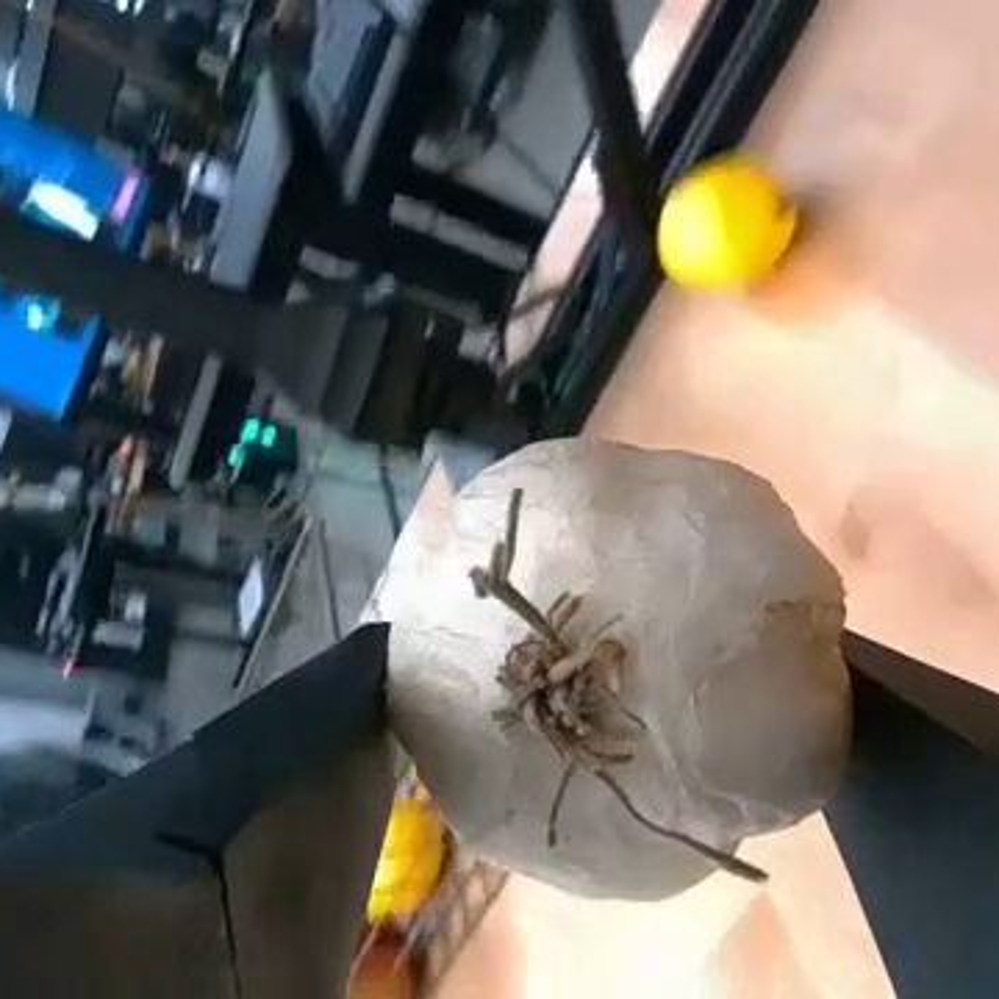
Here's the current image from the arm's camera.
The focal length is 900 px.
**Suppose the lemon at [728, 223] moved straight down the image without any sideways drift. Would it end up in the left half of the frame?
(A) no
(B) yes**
(A)

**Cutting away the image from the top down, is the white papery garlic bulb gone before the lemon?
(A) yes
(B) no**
(B)

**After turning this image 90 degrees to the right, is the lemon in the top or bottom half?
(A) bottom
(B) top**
(A)

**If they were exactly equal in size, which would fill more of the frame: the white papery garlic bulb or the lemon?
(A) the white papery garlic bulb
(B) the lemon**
(A)

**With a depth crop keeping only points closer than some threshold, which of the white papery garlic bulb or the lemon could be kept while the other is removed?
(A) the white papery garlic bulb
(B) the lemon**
(A)

